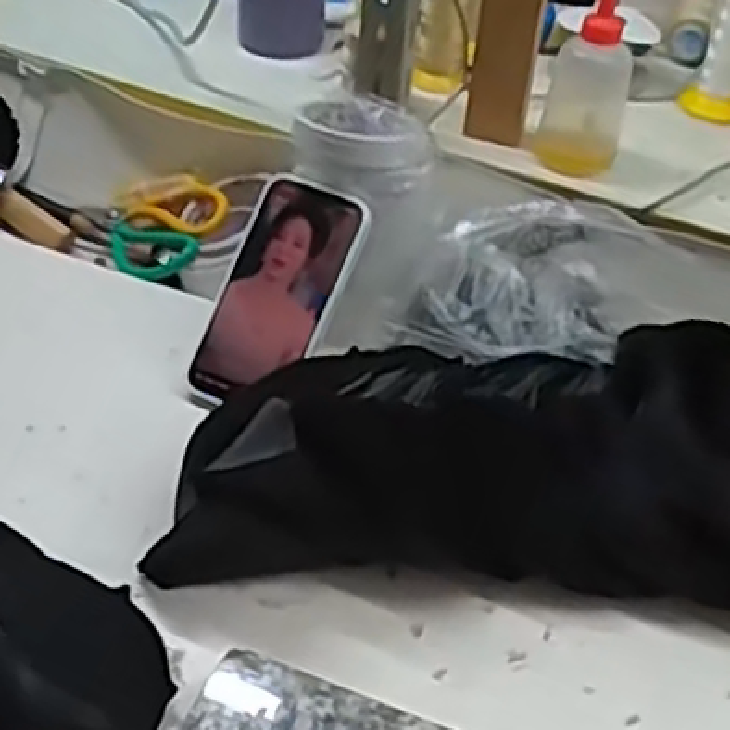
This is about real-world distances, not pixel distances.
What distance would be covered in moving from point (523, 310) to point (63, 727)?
40.6cm

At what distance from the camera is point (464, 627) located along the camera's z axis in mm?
606

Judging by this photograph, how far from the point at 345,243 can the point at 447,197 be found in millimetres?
87

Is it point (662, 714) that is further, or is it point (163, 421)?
point (163, 421)

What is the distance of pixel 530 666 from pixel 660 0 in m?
0.737

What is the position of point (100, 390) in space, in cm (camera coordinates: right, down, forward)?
(-18.6, 1.8, 75.0)

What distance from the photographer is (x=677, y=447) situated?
642 millimetres

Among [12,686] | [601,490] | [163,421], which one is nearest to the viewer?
[12,686]

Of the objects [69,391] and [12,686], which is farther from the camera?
[69,391]

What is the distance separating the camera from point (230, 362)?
728 mm

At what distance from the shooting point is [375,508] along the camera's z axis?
0.598 meters

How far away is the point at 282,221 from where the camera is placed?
742 millimetres

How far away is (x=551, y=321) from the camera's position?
29.72 inches

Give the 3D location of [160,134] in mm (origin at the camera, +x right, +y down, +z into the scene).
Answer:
(-203, -228, 1064)

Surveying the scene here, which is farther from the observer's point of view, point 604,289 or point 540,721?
point 604,289

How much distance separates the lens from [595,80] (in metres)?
0.798

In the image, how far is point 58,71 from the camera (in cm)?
95.7

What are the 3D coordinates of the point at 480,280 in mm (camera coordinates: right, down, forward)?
(79, -57, 722)

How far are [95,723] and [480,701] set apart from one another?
203 millimetres

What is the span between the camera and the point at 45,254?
0.850 meters

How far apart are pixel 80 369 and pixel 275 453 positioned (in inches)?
10.15

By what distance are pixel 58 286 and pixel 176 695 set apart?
15.32 inches

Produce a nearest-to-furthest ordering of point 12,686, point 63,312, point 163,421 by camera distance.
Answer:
point 12,686
point 163,421
point 63,312
